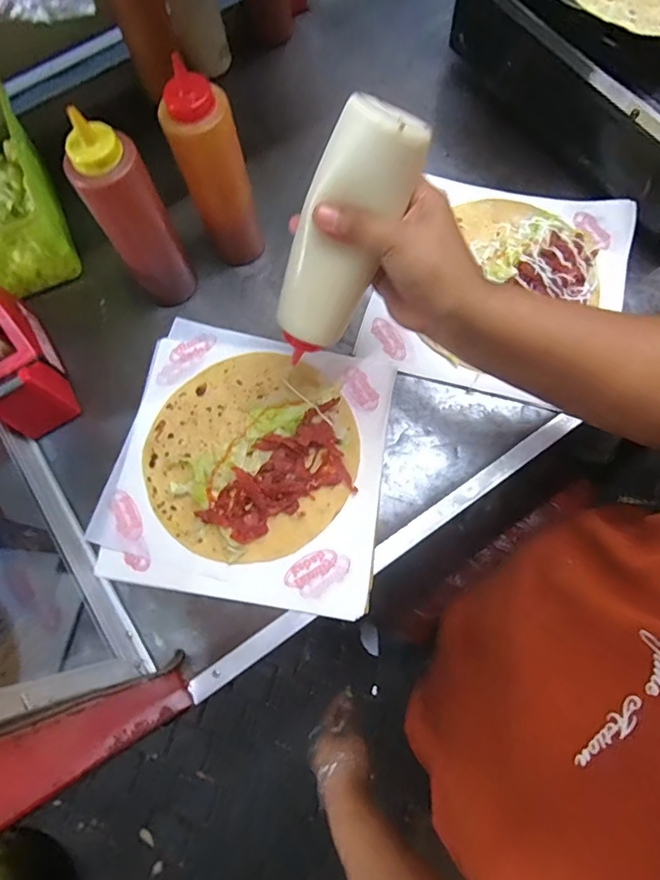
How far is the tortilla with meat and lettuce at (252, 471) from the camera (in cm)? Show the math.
Edges: (142, 458), (360, 458)
Physical size ≈ 21.4 cm
Size in the image = 360 - 142 = 218 px
Focal length ≈ 490 px
Distance from the camera = focal length × physical size / size in the image = 490 × 21.4 / 218 = 48.1 cm
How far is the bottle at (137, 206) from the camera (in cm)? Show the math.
Edges: (67, 106), (189, 299)
Physical size ≈ 21.6 cm
Size in the image = √((189 - 67)² + (299 - 106)²) = 228 px
Distance from the camera = focal length × physical size / size in the image = 490 × 21.6 / 228 = 46.4 cm
